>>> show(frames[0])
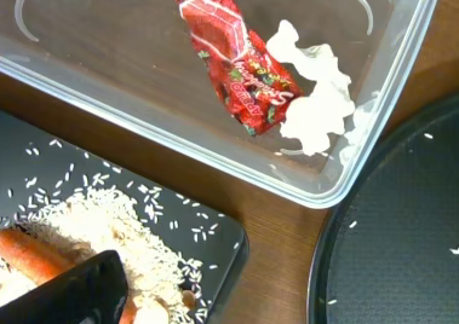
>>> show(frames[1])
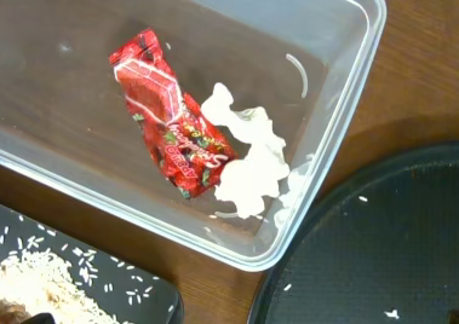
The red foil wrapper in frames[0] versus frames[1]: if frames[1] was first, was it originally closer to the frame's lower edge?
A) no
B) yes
B)
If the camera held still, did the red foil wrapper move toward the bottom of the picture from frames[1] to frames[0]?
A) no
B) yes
A)
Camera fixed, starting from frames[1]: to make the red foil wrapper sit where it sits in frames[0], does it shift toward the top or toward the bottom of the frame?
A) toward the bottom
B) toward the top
B)
